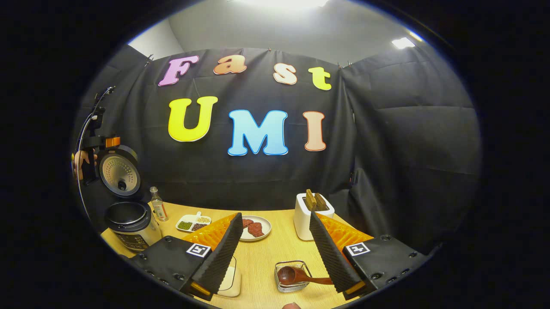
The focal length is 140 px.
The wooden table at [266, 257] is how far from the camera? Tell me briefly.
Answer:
It's 13.3 inches away.
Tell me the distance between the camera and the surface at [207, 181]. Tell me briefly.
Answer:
That's 29.3 inches.
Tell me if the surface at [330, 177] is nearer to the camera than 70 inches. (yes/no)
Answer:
Yes.
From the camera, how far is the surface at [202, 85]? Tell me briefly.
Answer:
It's roughly 27.8 inches from the lens.
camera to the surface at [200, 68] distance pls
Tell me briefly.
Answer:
About 27.2 inches from the camera.
